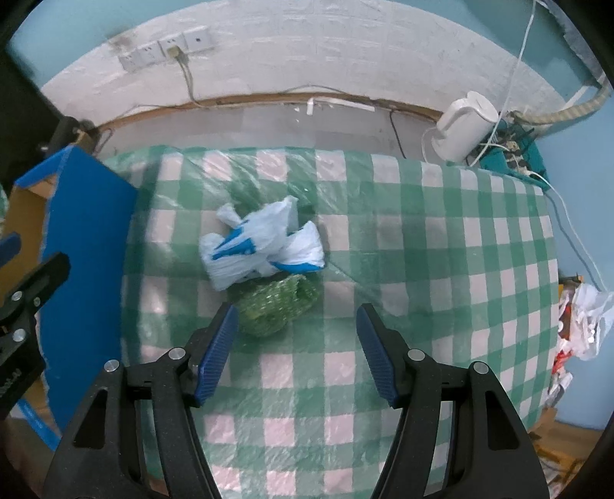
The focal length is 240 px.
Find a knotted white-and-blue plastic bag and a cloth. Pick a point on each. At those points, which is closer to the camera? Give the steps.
Knotted white-and-blue plastic bag: at (259, 247), depth ≈ 17.6 cm
Cloth: at (451, 250), depth ≈ 22.8 cm
Depths: 17.6 < 22.8
Closer to the camera: knotted white-and-blue plastic bag
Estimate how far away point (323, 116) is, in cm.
69.0
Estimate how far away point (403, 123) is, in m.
0.684
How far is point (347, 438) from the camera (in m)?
0.182
